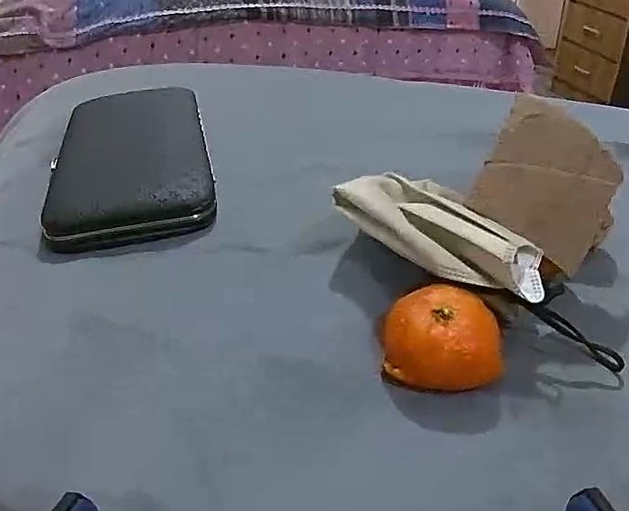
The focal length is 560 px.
**depth check: point (346, 230) beyond point (578, 28)?**
no

**How far is point (7, 407) from point (608, 369) (centimetres)? A rough figure will do.**
21 cm

**What's the distance between point (578, 28) and point (52, 192) (centimetres)? A rough figure will do.**
258 cm

**Guess how far point (608, 369) is from the lens. (Unit: centimetres) A rough figure will do.**
19 cm

**From the camera's point of view, how much farther is point (26, 48) than point (7, 407) (centimetres)? A rough figure will do.**
71 cm

**Which sits closer to the camera, point (367, 59) or point (52, 192), in this frame?**
point (52, 192)

